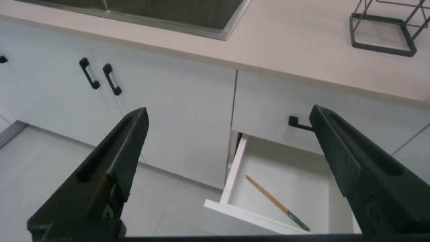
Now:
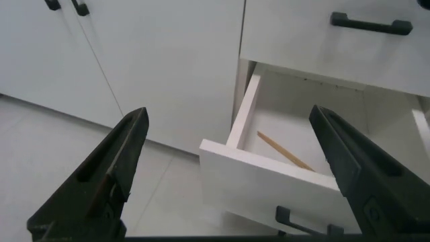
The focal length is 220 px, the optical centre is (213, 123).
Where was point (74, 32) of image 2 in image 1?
[108, 100]
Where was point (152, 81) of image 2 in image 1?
[166, 135]
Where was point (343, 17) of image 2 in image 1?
[295, 121]
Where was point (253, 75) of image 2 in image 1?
[241, 139]
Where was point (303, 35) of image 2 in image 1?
[273, 124]
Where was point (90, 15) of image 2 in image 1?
[122, 94]
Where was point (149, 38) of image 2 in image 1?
[166, 112]
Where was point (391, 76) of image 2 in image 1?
hidden
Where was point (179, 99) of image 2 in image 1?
[186, 147]
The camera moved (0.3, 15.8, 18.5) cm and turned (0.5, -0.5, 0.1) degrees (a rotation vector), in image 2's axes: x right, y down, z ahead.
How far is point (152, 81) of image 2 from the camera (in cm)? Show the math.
Match in image 1: (166, 135)
Lens distortion: small
Without the rotation = (166, 135) rotated by (-0.5, 0.5, -0.1) degrees = (168, 137)
Shift in y = 137 - 81 = 56 px
Pixels from centre = 137 - 123 = 14 px
Depth = (focal length · move down - pixels from centre · move ahead) / shift = (220 · 15.8 - 14 · 18.5) / 56 = (3476 - 259) / 56 = 3217 / 56 = 57.4 cm
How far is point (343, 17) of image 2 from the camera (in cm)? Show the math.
Match in image 1: (295, 121)
Lens distortion: small
Without the rotation = (295, 121) rotated by (-0.5, 0.5, -0.1) degrees = (297, 123)
Shift in y = 123 - 17 = 106 px
Pixels from centre = 123 - 123 = 0 px
Depth = (focal length · move down - pixels from centre · move ahead) / shift = (220 · 15.8 - 0 · 18.5) / 106 = (3476 - 0) / 106 = 3476 / 106 = 32.8 cm
